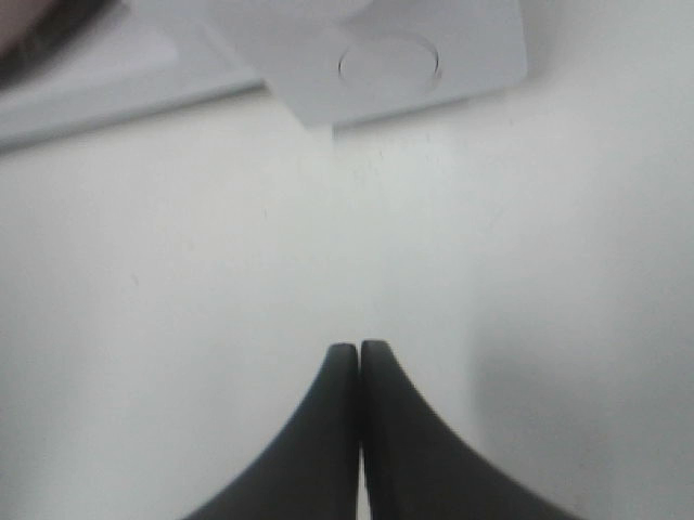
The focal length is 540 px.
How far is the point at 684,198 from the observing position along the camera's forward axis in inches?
7.29

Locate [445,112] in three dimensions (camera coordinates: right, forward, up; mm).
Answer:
(42, 236, 56)

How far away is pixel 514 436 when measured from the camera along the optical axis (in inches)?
7.01

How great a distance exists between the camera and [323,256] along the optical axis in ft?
0.755

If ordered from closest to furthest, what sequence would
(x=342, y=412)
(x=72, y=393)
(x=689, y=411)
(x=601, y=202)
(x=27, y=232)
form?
(x=342, y=412) → (x=689, y=411) → (x=601, y=202) → (x=72, y=393) → (x=27, y=232)

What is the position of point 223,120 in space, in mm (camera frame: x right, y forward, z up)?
(-64, 280, 62)

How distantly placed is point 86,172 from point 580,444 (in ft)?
0.905

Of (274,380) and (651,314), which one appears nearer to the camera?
(651,314)

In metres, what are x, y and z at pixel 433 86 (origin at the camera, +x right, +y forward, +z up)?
(0.033, 0.207, 0.059)

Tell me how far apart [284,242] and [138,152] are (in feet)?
0.374

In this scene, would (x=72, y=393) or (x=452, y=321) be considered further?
(x=72, y=393)

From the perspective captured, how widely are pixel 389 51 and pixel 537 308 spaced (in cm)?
10.3

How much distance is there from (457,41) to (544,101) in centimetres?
5.6

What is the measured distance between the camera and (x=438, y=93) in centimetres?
21.2

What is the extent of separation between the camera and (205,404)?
223 millimetres

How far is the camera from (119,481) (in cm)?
22.2

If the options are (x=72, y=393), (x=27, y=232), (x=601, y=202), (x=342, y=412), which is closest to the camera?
(x=342, y=412)

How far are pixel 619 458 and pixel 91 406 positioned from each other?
21.0cm

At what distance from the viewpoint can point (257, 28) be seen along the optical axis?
0.569ft

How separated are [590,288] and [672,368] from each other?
3.4cm

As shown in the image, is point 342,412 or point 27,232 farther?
point 27,232

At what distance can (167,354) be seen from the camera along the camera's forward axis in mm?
239

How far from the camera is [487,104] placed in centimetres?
22.9
